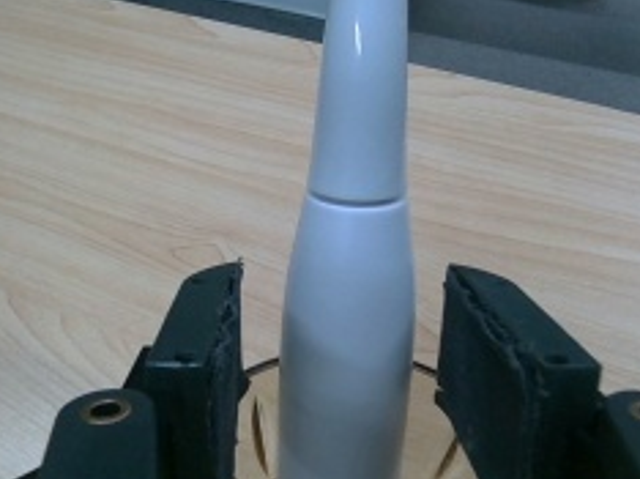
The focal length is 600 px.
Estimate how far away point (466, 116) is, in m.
0.33
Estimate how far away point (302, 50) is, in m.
0.37
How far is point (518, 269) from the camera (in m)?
0.26
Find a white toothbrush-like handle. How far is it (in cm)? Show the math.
Pixel: (356, 258)
Endpoints: (287, 271), (413, 277)
Size in the image = sqrt((413 - 287)^2 + (277 - 271)^2) = 126 px
True size: about 2.0 cm
Depth = focal length * true size / size in the image = 600 * 2.0 / 126 = 9.5 cm
